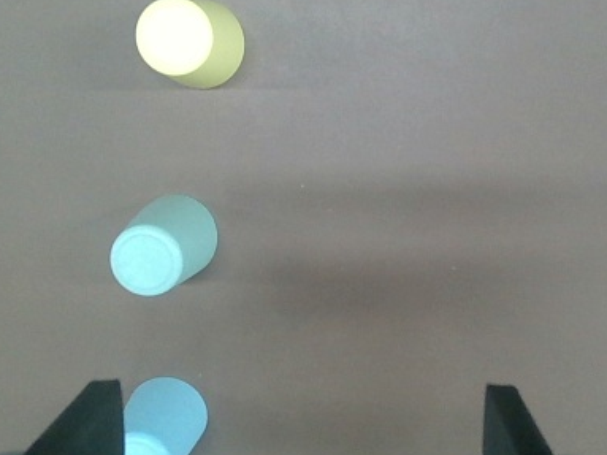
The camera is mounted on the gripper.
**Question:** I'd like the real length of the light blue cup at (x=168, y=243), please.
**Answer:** 3.8 inches.

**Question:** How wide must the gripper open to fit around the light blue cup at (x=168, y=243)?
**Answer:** 2.6 inches.

